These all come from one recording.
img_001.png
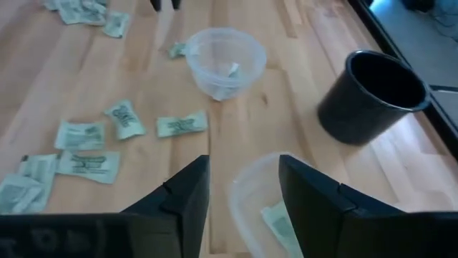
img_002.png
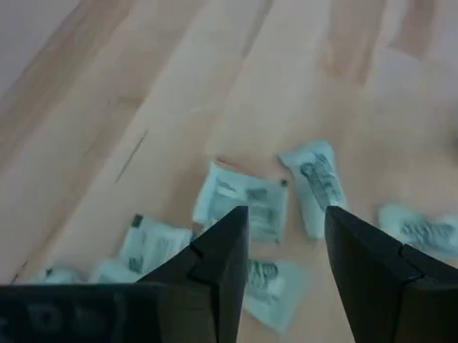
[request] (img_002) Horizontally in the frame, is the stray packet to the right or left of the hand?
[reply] right
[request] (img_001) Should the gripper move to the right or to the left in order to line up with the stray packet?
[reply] left
